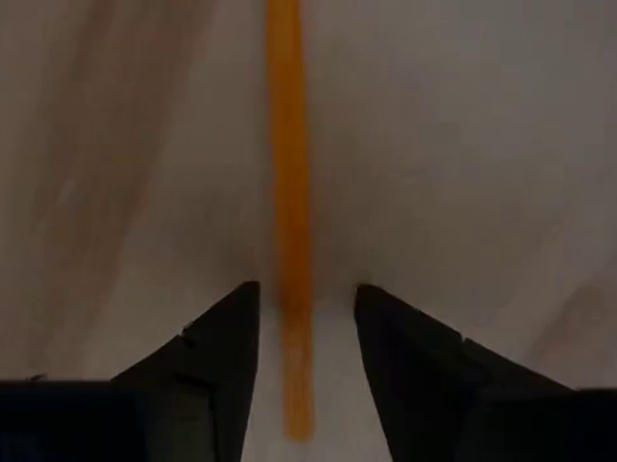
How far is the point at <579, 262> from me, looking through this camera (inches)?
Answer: 4.0 inches
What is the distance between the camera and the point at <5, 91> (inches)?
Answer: 3.4 inches
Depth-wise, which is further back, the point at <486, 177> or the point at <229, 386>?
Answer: The point at <486, 177>
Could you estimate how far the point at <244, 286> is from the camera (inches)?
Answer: 4.0 inches
